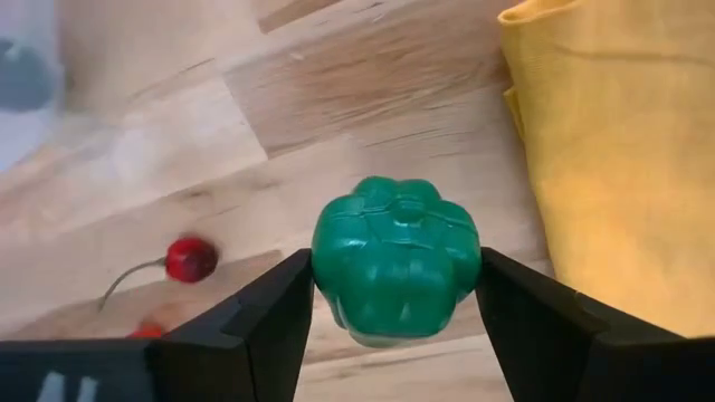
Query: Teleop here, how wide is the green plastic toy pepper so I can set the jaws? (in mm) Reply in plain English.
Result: 44 mm, roughly.
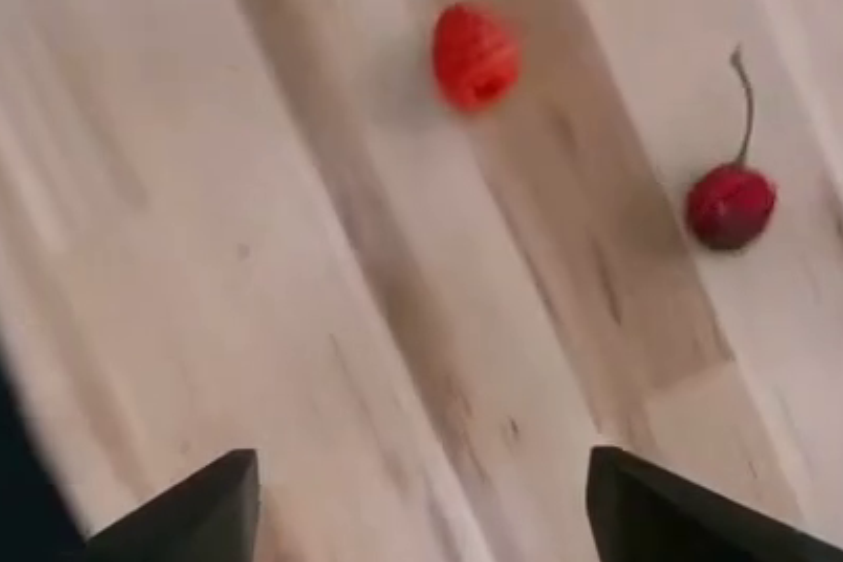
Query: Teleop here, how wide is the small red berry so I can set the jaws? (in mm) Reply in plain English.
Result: 26 mm, roughly.
